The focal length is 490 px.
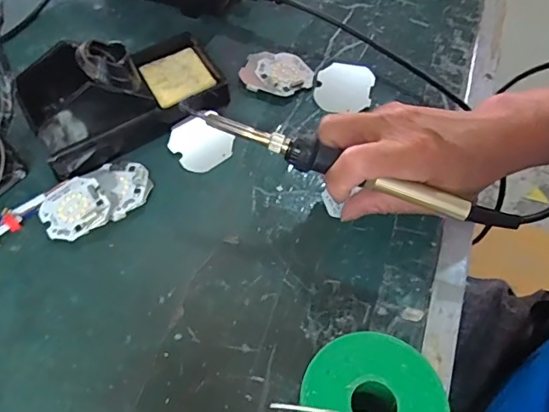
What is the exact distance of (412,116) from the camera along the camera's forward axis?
0.30 meters

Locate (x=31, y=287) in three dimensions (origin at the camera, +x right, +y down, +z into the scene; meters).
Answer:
(-0.165, 0.055, 0.331)

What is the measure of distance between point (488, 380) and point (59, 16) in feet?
1.66

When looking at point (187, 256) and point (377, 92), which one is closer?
point (187, 256)

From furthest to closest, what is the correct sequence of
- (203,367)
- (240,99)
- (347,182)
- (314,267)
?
(240,99), (314,267), (203,367), (347,182)

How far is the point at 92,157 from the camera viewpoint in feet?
1.23

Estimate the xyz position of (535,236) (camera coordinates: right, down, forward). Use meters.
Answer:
(0.621, 0.071, 1.208)

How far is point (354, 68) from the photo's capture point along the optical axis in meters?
0.41

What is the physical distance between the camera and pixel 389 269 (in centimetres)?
34.7

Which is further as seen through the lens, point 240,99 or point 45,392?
point 240,99

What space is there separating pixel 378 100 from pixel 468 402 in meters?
0.26

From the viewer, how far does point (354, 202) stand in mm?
332

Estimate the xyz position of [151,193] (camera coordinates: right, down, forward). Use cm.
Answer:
(-9.2, -0.9, 36.7)

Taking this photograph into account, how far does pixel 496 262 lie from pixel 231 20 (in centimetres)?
98.2

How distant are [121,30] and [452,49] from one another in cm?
30.3

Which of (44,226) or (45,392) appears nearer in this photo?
(45,392)

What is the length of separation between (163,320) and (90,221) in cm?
8.7

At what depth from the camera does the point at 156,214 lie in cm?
36.0

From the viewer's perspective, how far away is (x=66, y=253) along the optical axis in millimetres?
343

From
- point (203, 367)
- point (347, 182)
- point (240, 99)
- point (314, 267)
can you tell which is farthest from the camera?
point (240, 99)

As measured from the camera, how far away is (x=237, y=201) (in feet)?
1.22

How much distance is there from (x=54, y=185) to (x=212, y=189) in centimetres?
12.0

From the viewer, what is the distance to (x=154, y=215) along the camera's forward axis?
0.36 meters
